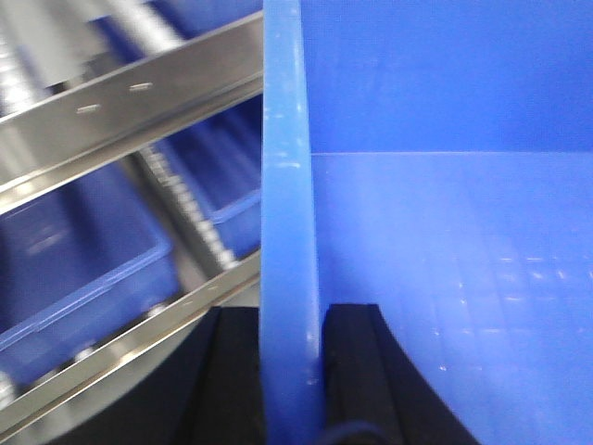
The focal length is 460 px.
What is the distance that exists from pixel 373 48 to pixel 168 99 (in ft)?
0.99

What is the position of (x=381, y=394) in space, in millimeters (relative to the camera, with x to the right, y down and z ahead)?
(16, 33, 79)

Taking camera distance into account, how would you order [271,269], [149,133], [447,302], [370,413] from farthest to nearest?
[149,133]
[447,302]
[271,269]
[370,413]

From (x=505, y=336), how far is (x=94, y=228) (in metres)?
0.82

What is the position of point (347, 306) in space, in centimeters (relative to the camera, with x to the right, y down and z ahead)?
(1.4, 2.4, 10.6)

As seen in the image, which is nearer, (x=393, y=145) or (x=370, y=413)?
(x=370, y=413)

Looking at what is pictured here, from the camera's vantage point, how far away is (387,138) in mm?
307

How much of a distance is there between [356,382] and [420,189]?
24.7 centimetres

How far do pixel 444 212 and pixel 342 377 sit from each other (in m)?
0.24

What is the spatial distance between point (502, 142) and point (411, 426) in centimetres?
28.5

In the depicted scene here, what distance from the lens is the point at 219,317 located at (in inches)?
4.13

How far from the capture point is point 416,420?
7.2 centimetres

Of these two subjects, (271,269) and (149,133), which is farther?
(149,133)

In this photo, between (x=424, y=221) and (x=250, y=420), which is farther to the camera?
(x=424, y=221)

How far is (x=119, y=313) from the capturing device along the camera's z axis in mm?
827

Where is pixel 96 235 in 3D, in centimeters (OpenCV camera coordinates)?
(-37.3, 6.9, 90.9)

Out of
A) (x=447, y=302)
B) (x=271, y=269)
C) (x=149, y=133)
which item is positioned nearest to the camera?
(x=271, y=269)

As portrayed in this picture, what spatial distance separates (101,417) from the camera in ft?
0.23

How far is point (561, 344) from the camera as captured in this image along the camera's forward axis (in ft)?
0.89

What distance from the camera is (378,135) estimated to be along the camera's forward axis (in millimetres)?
309

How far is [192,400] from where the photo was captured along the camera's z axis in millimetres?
75

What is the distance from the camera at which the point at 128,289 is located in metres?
0.79

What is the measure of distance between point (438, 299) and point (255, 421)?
235 mm
